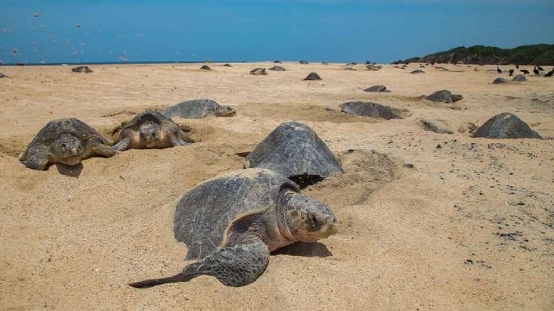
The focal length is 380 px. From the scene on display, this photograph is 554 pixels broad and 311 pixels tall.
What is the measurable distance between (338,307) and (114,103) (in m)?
8.44

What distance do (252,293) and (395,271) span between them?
3.34 feet

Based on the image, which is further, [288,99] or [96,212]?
[288,99]

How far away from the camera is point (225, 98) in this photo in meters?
11.0

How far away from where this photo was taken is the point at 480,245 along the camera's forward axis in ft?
9.75

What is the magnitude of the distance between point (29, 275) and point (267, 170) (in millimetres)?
1899

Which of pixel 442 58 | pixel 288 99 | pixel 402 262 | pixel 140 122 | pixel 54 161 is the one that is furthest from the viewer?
pixel 442 58

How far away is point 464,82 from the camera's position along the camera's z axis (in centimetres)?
1704

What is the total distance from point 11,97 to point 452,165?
9.30 m

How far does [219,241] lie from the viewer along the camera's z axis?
2815 mm

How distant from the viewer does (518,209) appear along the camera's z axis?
3.52 m

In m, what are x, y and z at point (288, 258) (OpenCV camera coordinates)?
(0.08, 0.75, 2.75)

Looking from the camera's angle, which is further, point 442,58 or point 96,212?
point 442,58

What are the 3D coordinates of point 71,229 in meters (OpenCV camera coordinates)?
(-1.77, 0.63, 3.22)

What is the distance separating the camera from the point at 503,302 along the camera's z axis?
90.4 inches

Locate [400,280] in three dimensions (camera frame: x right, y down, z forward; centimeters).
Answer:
(82, 82, 250)

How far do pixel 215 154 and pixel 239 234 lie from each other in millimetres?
2533

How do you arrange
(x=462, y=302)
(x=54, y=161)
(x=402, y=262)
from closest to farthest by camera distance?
1. (x=462, y=302)
2. (x=402, y=262)
3. (x=54, y=161)

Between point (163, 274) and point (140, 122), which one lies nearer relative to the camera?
point (163, 274)

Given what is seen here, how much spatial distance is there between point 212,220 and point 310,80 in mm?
14665

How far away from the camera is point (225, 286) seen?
233cm

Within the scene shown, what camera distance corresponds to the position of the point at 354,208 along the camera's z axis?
3.63 meters

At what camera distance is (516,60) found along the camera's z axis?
3198 cm
